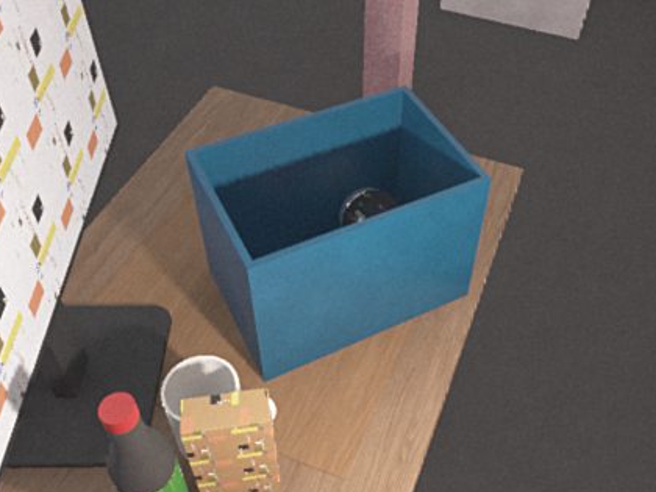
> What's the camera depth reading for the spot at pixel <313, 331>?
In this image, the depth of the spot at pixel <313, 331> is roughly 87.8 cm.
> How far is the box near <230, 444> from where the picture was taken?
The range from the camera to the box near <230, 444> is 72.4 cm.
> Any idea how far the bottle near <144, 470> is from the box near <230, 444>?
The bottle near <144, 470> and the box near <230, 444> are 8.5 cm apart.
> How distant is the spot at pixel <317, 420> from the spot at pixel <82, 260>?
Measured point to point, the spot at pixel <82, 260> and the spot at pixel <317, 420> are 42.0 cm apart.
> Need depth of the bottle near <144, 470> from the camera.
The camera sees the bottle near <144, 470> at a depth of 67.7 cm.
> What depth does the camera see the spot at pixel <89, 164> at?
The camera sees the spot at pixel <89, 164> at a depth of 89.0 cm.
> Is the gap between the camera and the spot at pixel <356, 341> smaller than 230 cm?
Yes.
> The spot at pixel <317, 420> — depth?
The camera is separated from the spot at pixel <317, 420> by 87.3 cm.
